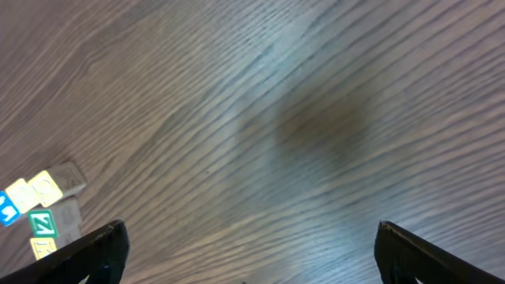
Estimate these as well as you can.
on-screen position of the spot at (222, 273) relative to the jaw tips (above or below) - Below
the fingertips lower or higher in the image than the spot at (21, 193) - Lower
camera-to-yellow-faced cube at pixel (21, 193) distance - 25 centimeters
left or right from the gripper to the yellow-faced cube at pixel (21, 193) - Left
